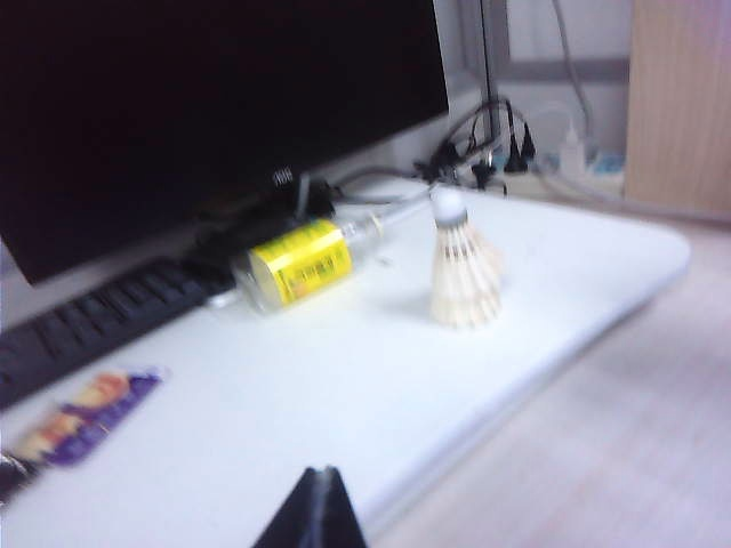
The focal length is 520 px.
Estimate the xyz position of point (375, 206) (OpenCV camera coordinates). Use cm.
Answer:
(0.0, -9.5, 70.7)

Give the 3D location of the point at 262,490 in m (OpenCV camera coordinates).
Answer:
(-0.071, 0.135, 0.326)

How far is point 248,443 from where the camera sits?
1.195ft

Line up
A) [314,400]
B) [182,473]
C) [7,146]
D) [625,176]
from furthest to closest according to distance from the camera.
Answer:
[625,176] → [7,146] → [314,400] → [182,473]

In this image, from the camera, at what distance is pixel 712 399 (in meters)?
0.39

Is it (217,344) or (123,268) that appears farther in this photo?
(123,268)

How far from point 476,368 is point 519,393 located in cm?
3.5

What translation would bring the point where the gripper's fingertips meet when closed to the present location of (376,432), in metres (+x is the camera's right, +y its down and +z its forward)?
(0.010, 0.068, 0.255)

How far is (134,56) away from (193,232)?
0.22 m

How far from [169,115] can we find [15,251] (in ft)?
0.61

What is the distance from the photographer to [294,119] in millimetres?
586

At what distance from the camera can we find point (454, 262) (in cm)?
41.6

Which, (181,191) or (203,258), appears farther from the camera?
(203,258)

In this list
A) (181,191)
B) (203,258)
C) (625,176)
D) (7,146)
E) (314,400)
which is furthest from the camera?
(625,176)

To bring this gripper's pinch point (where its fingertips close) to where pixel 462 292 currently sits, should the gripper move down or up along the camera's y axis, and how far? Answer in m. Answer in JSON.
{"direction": "up", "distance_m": 0.024}

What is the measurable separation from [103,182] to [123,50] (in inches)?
4.73

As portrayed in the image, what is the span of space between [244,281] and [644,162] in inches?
19.52

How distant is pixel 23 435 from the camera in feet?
1.34

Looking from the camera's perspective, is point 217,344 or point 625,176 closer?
point 217,344

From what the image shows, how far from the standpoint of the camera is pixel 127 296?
0.55 meters

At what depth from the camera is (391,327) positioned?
17.90 inches

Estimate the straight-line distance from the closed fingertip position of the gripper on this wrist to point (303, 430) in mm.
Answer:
282

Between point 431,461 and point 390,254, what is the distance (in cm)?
28.5

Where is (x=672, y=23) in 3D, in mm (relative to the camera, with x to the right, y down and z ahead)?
(312, -266, 547)

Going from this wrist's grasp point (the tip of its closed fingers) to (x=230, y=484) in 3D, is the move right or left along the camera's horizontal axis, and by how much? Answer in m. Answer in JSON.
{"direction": "left", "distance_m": 0.084}

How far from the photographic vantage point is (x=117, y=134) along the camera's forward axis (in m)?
0.48

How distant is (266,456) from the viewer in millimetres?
351
